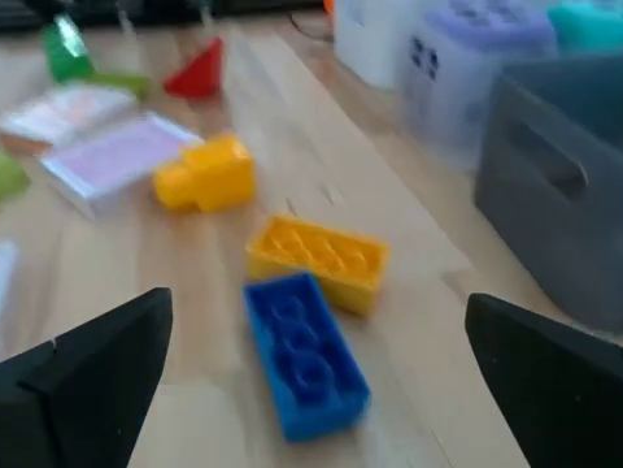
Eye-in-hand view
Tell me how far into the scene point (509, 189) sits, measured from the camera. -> 23.5 centimeters
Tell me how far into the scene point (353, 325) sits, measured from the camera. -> 20.0 centimeters
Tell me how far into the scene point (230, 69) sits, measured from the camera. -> 44.9 centimeters
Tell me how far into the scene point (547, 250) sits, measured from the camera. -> 21.1 centimeters
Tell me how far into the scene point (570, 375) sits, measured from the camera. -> 7.7 centimeters
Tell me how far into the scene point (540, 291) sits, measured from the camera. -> 22.1 centimeters
